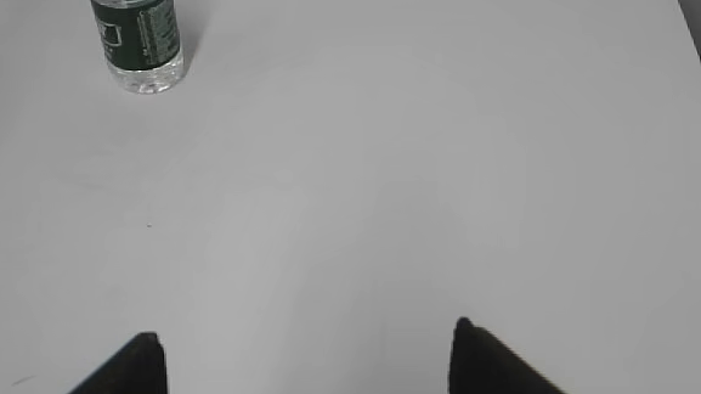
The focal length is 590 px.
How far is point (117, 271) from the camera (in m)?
0.388
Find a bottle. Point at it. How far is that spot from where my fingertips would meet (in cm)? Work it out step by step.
Where the fingertips would meet: pixel (309, 363), depth: about 12.1 cm
Bottle: pixel (137, 29), depth: about 41.2 cm
Ahead = object depth - fingertip depth = 41.2 - 12.1 = 29.1 cm
Right of the fingertips: about -12.0 cm
Down from the fingertips: about -16.8 cm
Distance = sqrt(ahead^2 + right^2 + down^2) = sqrt(29.1^2 + (-12.0)^2 + (-16.8)^2) = 35.7 cm
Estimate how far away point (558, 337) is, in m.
0.377
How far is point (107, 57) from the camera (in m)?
0.442
